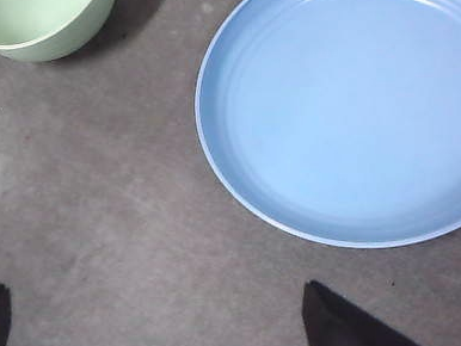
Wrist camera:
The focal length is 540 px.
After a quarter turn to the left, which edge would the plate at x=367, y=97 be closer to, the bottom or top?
top

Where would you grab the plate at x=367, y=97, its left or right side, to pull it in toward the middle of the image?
left

